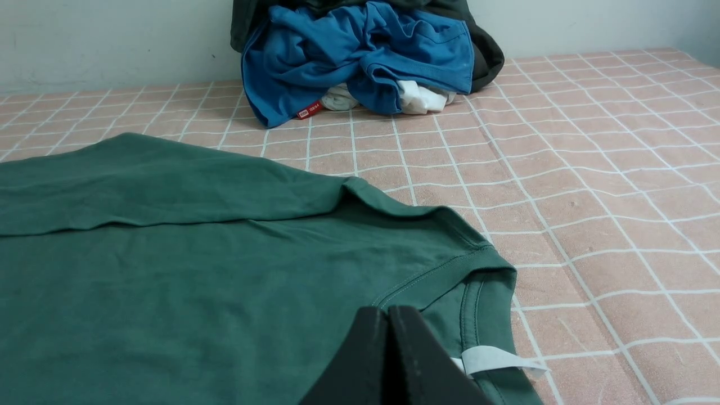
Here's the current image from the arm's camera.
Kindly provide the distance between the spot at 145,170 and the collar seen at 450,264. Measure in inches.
I get 11.6 inches.

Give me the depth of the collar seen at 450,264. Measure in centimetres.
Somewhere near 36.6 centimetres.

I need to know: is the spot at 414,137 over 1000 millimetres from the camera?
No.

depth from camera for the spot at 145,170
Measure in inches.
The spot at 145,170 sits about 18.6 inches away.

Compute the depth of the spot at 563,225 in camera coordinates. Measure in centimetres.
Approximately 40.5 centimetres.

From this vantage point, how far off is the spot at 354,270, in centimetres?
The depth is 37.0 centimetres.

